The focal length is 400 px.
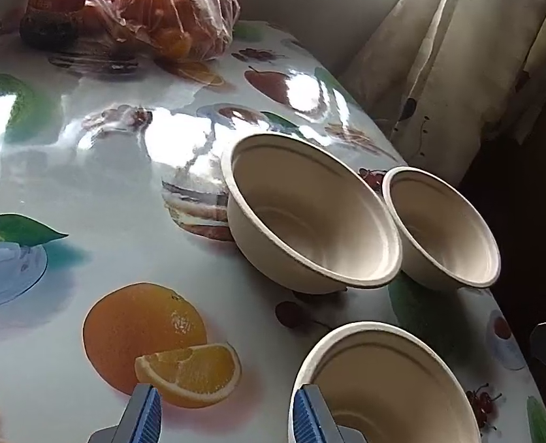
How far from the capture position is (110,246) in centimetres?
21.2

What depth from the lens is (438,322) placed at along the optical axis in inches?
12.31

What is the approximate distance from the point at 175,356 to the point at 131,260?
6.1 centimetres

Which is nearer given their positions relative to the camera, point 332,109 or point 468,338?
point 468,338

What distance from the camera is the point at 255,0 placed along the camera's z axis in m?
0.652

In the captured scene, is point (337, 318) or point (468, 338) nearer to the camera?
point (337, 318)

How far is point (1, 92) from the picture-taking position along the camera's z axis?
25.8cm

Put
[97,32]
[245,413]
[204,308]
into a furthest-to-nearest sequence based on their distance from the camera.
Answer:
[97,32] > [204,308] > [245,413]

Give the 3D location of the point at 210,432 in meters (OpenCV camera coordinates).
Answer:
(-0.028, 0.098, 0.168)

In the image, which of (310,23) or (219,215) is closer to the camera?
(219,215)

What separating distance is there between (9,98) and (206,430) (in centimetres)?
28.0

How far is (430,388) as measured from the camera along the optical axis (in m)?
0.209

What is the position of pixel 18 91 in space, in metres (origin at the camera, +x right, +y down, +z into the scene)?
(-0.199, -0.117, 0.268)

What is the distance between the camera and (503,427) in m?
0.269

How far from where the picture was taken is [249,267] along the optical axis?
0.253 m

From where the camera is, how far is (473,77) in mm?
567

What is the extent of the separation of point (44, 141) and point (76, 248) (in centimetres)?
9.9

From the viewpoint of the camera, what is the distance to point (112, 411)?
0.152 m

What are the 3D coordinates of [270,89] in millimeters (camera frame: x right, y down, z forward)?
(0, -162, 471)

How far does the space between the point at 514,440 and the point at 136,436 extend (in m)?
0.335

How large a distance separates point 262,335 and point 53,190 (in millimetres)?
154

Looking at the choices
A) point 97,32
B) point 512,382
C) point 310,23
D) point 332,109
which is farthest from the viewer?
point 310,23

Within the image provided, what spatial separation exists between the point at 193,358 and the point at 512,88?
0.660 m
